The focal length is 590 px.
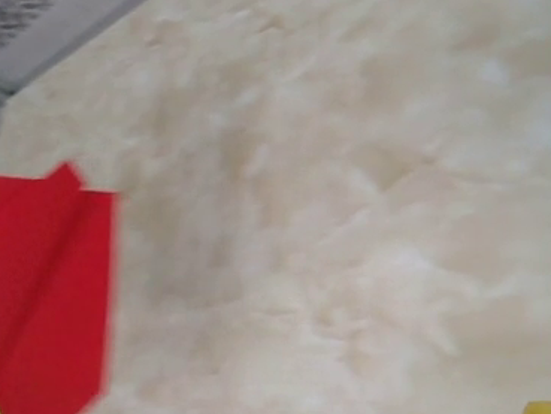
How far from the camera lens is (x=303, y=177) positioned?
35.0 cm

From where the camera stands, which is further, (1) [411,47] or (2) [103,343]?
(1) [411,47]

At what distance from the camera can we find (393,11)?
341 mm

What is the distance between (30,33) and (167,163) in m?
0.358

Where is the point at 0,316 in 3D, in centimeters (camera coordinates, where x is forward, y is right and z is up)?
(23.6, -11.3, -4.5)

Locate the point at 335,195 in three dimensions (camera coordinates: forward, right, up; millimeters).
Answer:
(329, 33, 7)

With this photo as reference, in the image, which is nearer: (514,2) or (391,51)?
(514,2)

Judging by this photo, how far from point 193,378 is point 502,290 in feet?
0.645

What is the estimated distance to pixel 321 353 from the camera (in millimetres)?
303

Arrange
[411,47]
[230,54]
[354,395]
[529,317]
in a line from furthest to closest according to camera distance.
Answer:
[230,54] → [411,47] → [354,395] → [529,317]

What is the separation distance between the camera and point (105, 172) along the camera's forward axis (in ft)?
1.690

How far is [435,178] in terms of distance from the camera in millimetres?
290

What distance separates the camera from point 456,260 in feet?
0.885

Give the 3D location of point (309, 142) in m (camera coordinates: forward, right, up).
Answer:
(0.355, 0.020, 0.039)

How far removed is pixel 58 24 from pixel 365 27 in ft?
1.485

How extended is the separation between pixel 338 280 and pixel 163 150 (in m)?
0.211

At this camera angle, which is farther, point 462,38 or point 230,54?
point 230,54

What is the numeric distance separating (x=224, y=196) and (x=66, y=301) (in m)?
0.163

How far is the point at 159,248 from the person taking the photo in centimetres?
42.5

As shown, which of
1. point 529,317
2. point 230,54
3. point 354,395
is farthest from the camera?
point 230,54

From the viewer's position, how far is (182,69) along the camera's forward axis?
47.9 centimetres

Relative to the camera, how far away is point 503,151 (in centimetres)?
27.1

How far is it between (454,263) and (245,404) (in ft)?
0.464
